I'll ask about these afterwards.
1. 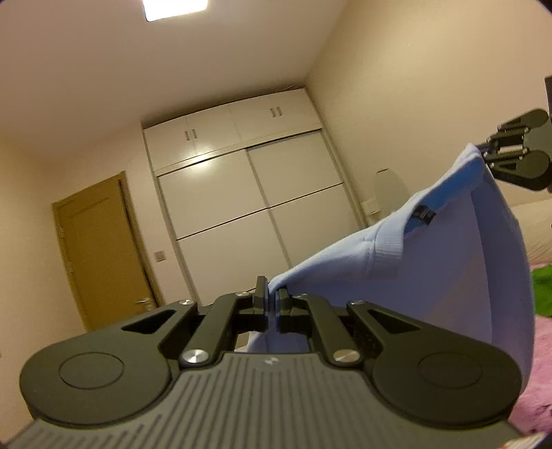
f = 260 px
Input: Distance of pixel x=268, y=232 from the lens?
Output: about 211 centimetres
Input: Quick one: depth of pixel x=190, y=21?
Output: about 132 centimetres
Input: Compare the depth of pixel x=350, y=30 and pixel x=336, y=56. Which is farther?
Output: pixel x=336, y=56
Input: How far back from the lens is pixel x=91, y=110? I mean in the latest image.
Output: about 170 centimetres
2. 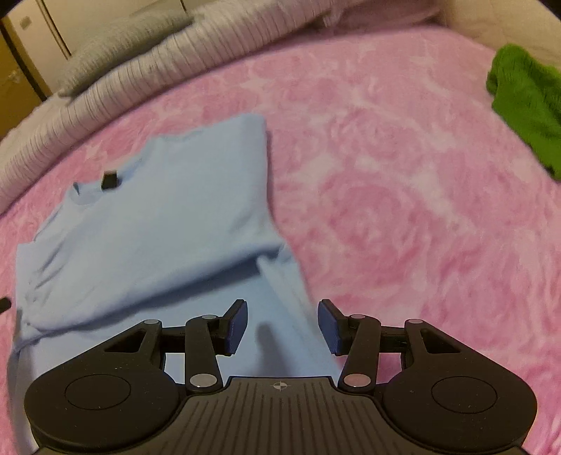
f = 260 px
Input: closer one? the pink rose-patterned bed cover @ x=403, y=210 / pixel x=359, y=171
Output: the pink rose-patterned bed cover @ x=403, y=210
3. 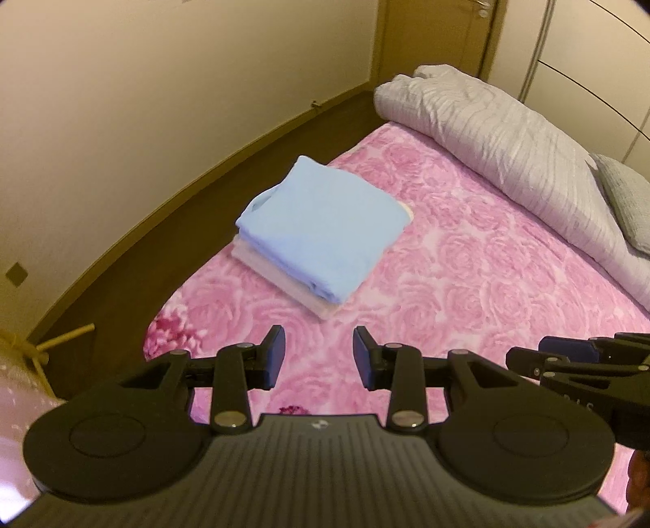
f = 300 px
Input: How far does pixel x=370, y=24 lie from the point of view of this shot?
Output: about 176 centimetres
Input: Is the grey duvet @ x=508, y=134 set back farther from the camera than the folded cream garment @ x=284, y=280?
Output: yes
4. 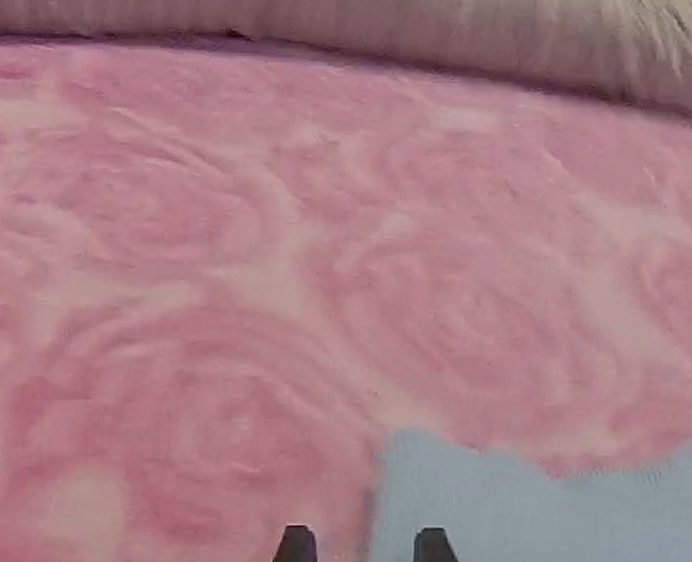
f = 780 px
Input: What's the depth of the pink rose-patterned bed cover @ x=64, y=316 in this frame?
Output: about 24 centimetres
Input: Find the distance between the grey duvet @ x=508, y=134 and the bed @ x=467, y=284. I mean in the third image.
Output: about 55 centimetres
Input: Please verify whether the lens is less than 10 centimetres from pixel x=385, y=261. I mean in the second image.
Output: no
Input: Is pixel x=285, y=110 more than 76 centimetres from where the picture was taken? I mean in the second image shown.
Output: no
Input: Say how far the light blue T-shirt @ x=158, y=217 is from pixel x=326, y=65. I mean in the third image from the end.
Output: about 37 centimetres
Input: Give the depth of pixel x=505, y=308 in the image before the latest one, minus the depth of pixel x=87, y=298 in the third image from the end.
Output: 37 centimetres
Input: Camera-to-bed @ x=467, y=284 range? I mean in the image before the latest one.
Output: about 61 centimetres
